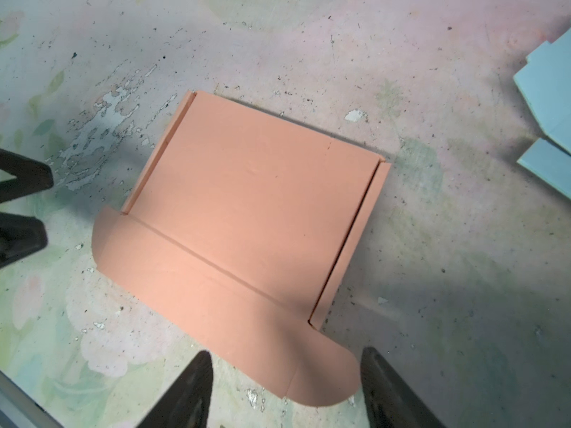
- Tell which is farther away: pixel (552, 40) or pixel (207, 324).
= pixel (552, 40)
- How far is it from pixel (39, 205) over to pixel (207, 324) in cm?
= 23.1
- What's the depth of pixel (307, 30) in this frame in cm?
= 23.4
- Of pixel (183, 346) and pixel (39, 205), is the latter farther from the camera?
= Yep.
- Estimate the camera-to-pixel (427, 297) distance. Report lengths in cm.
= 16.1
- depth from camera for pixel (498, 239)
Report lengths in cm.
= 16.3
